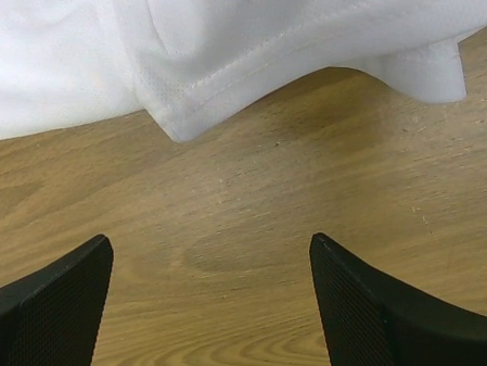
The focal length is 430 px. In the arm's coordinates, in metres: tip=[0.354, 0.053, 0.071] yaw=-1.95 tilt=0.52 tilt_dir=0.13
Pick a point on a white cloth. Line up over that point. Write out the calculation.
White cloth: at (16, 29)
Going straight down, the gripper lands at: (244, 179)
Error right in the picture ≈ -0.087 m
Error up in the picture ≈ 0.068 m
Picture right, in the arm's axes = (cos(yaw), sin(yaw)) = (cos(-1.95), sin(-1.95)) = (-0.370, -0.929)
Picture up, in the arm's axes = (-sin(yaw), cos(yaw)) = (0.929, -0.370)
Move = error right × picture right + error up × picture up = -0.087 × (-0.370, -0.929) + 0.068 × (0.929, -0.370) = (0.095, 0.056) m
Goal = tip + move = (0.354, 0.053) + (0.095, 0.056) = (0.449, 0.109) m
Distance to move = √(0.095² + 0.056²) = 0.110 m
Lined up to begin with (within 0.02 m)? 0.110 ≥ 0.02, so no
